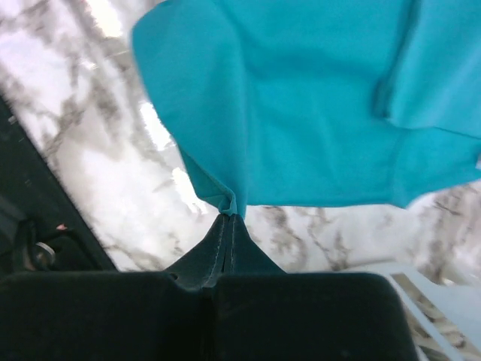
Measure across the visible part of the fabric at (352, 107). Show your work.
Real size ≈ 23.5 cm
Edge pixels: (155, 107), (463, 107)
Size in the image = 463 - 155 = 308 px
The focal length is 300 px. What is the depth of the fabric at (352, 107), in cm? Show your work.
Depth = focal length * real size / size in the image = 300 * 23.5 / 308 = 22.9 cm
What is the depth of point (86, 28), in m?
0.193
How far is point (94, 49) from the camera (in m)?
0.198
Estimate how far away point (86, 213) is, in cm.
24.7
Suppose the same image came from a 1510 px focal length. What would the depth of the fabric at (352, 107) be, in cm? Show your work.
Depth = focal length * real size / size in the image = 1510 * 23.5 / 308 = 115.2 cm
